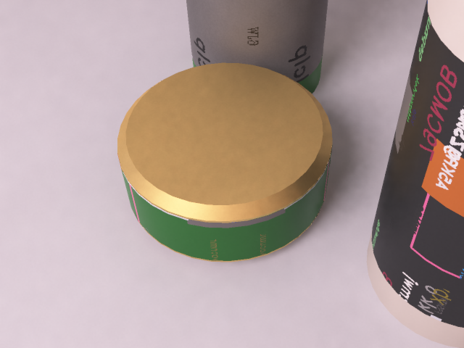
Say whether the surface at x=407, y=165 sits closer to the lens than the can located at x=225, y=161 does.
yep
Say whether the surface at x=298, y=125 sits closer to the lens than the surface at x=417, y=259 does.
nope
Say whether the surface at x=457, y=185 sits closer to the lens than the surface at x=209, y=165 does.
yep
